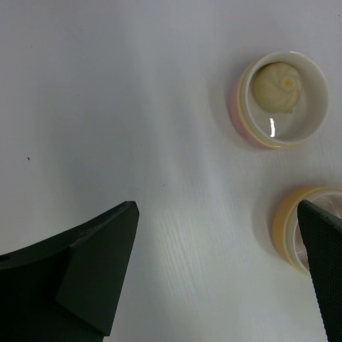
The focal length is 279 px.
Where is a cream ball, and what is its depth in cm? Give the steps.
Position in the image: (279, 85)
Opposite edges: (277, 63), (277, 112)
Apparent size = 112 − 63 = 49 px
True size ≈ 5.8 cm
Distance from the camera = focal length × true size / apparent size = 279 × 5.8 / 49 = 33.0 cm
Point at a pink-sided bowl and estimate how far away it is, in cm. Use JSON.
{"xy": [316, 114], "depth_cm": 34.5}
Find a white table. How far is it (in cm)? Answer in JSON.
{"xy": [88, 106], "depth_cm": 31.9}
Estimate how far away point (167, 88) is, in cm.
34.0
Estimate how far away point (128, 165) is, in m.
0.331
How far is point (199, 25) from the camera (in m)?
0.348
